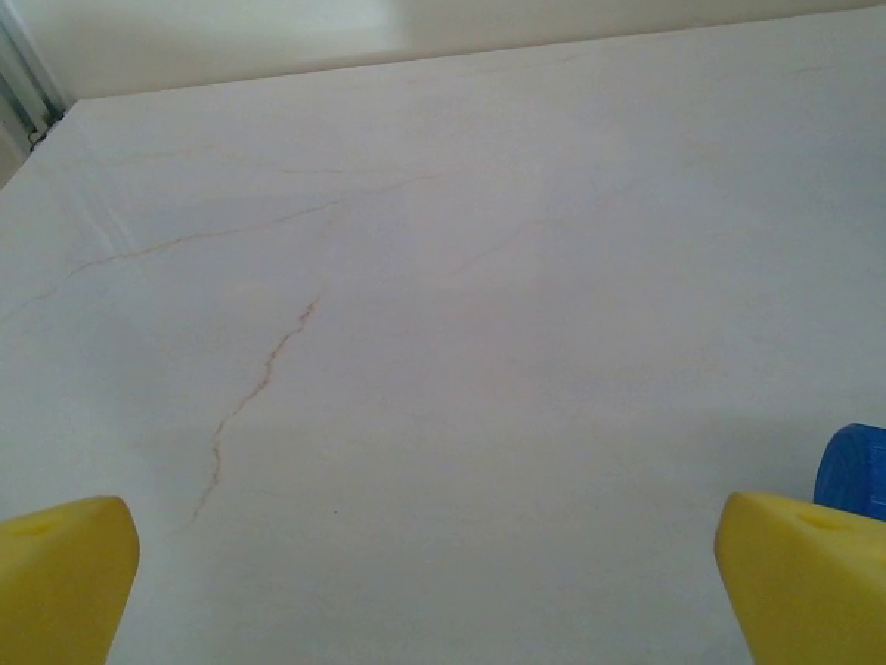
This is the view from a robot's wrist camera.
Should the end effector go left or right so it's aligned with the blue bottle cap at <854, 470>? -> right
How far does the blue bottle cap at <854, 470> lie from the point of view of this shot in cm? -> 12.7
